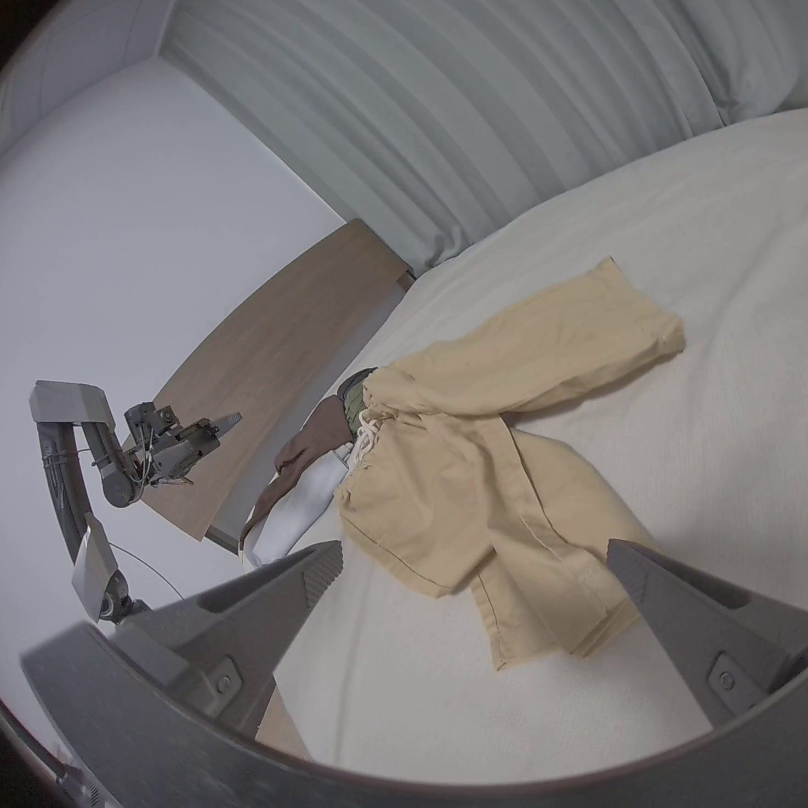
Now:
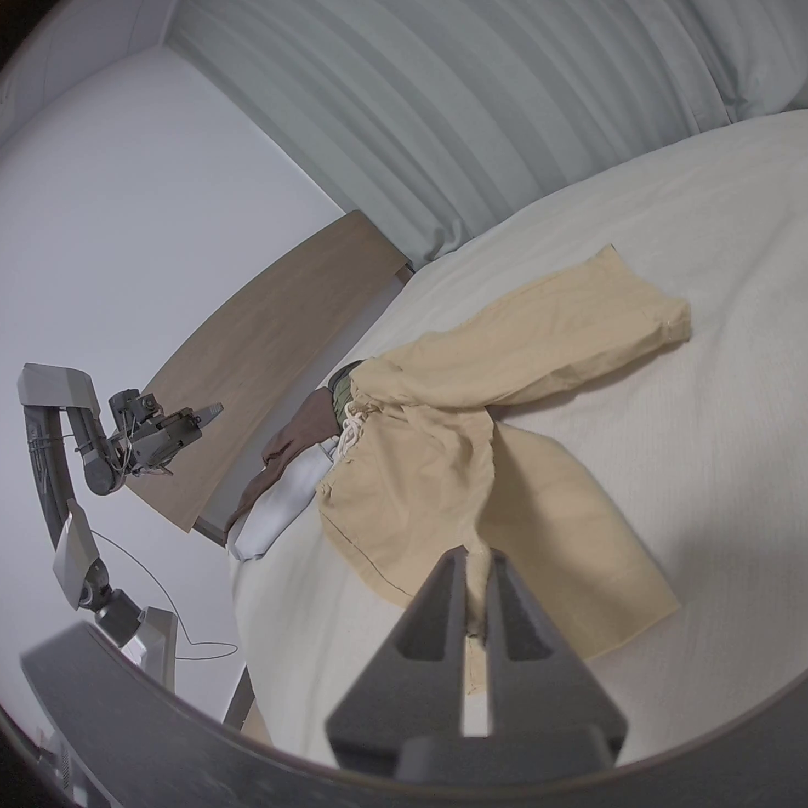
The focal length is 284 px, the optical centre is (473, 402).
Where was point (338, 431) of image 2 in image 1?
[351, 438]
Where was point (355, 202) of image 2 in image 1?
[355, 210]
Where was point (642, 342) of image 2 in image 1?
[640, 355]
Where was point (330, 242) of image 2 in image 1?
[332, 251]
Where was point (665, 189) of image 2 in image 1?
[660, 198]
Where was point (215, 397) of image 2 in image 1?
[224, 407]
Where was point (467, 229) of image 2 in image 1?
[466, 236]
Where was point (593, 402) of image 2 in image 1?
[598, 408]
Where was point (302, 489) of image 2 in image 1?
[319, 494]
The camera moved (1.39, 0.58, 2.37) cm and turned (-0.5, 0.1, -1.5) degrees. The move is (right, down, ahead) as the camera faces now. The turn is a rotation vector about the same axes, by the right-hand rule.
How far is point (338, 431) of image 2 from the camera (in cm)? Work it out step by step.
In image 1: (351, 438)
Lens distortion: too large to triangulate
Depth by eye ≈ 50.2 cm
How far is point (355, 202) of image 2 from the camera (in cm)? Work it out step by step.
In image 1: (355, 210)
Lens distortion: too large to triangulate
Depth by eye ≈ 113.4 cm
